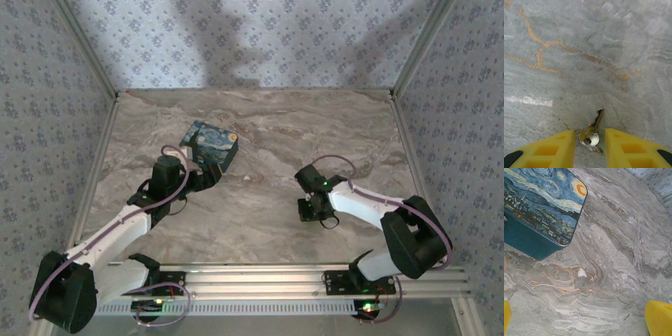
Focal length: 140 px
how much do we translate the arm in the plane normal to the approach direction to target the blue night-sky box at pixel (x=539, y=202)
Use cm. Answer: 4 cm to the left and 5 cm up
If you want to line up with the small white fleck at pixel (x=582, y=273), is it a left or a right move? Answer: Right
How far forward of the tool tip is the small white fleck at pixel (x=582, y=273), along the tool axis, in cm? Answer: 16 cm
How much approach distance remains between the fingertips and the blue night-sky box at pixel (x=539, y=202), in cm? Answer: 11 cm
